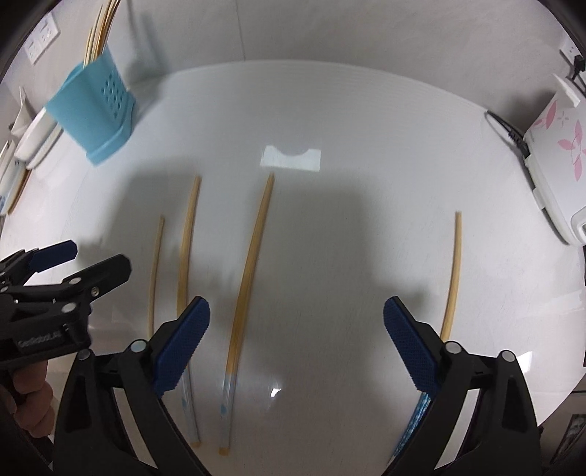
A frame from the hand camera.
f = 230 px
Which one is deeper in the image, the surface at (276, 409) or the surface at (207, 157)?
the surface at (207, 157)
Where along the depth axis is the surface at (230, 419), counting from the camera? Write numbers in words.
twelve centimetres
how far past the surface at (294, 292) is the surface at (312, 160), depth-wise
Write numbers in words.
four centimetres
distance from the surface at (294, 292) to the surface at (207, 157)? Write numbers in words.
fifteen centimetres
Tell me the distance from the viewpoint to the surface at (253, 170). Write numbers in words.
twenty centimetres
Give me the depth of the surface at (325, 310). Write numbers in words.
fifteen centimetres
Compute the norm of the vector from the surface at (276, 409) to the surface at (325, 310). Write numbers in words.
eight centimetres
